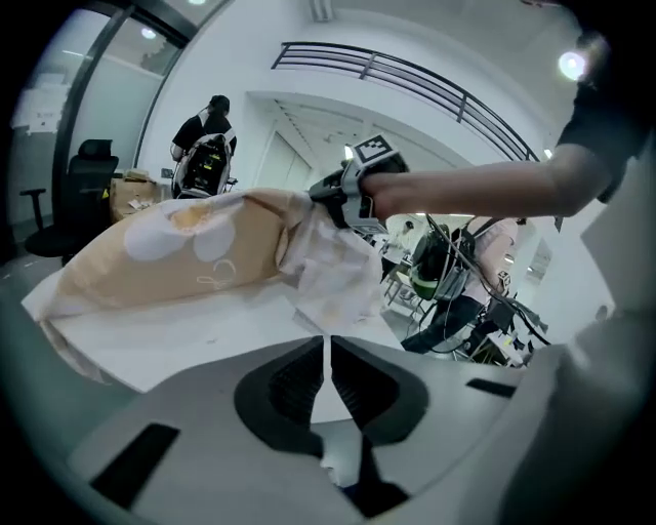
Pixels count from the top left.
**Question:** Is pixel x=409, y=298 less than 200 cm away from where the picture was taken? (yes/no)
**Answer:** No

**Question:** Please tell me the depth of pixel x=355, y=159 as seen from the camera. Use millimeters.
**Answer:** 215 mm

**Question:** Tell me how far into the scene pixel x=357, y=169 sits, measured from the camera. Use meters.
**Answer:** 0.216 m

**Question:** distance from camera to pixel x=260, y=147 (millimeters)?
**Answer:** 2646 mm

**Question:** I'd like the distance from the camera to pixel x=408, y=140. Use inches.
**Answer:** 78.7 in

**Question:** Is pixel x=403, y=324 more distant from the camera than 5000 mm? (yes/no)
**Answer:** No

